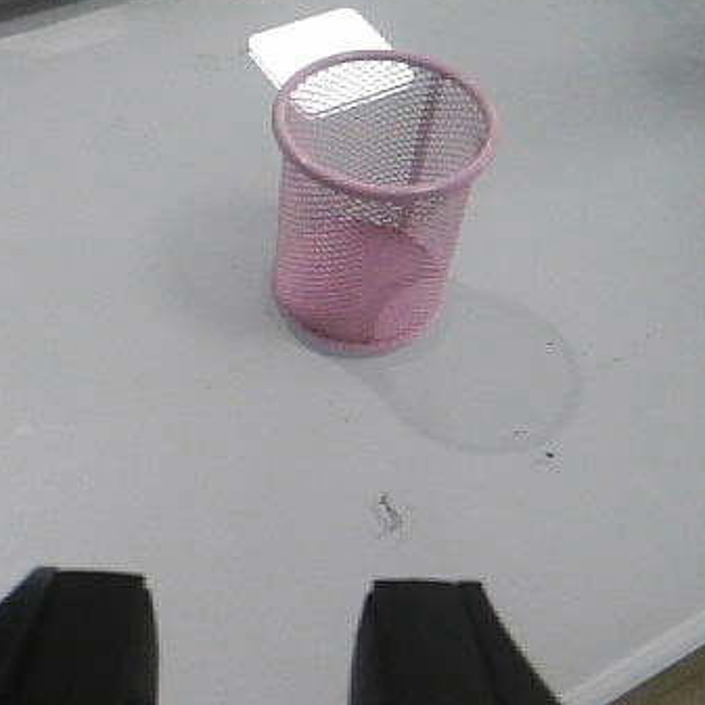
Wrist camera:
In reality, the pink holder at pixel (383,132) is 73 mm wide.
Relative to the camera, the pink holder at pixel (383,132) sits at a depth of 450 mm.
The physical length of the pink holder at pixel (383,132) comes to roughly 126 mm.
